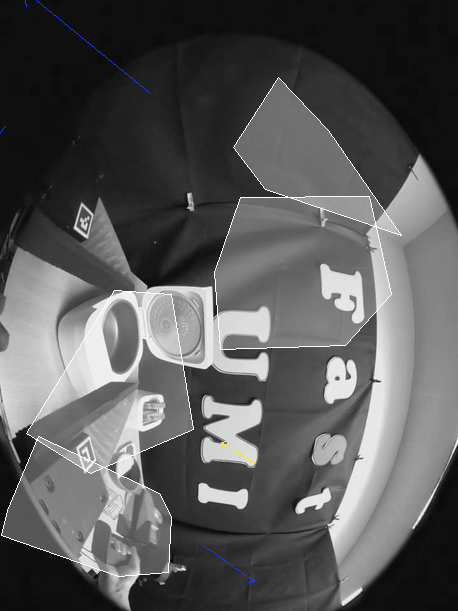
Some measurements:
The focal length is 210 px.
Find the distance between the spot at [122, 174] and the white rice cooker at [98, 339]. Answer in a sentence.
I get 29.2 inches.
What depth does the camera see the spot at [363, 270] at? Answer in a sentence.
Its depth is about 36.1 inches.
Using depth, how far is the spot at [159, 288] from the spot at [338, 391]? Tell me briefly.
Just about 39.2 inches.
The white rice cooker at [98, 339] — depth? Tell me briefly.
13.6 inches, roughly.
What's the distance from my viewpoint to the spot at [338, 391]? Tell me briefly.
Maybe 31.8 inches.
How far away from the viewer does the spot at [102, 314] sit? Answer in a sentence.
I'd estimate 15.4 inches.
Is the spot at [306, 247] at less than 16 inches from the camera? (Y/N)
N.
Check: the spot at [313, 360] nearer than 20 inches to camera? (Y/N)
N.
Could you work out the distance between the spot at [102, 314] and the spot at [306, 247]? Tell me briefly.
Straight line: 38.8 inches.
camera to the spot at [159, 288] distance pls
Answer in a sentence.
That's 21.2 inches.
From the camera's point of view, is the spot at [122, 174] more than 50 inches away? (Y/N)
N.
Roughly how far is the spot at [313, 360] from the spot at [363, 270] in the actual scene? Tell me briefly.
Roughly 25.2 inches.
